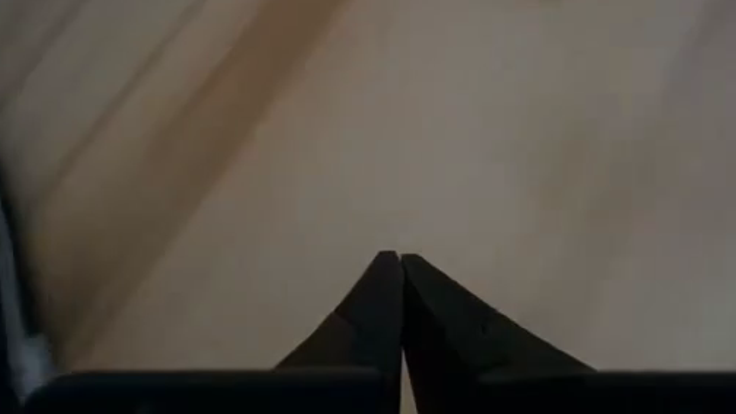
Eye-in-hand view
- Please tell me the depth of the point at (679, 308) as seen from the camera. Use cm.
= 15
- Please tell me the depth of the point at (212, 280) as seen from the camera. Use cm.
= 16
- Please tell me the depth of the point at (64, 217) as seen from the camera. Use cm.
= 16
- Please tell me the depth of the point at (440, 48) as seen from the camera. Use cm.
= 17
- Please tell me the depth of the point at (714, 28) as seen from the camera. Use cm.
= 17
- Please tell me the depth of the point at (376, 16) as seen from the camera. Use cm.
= 17
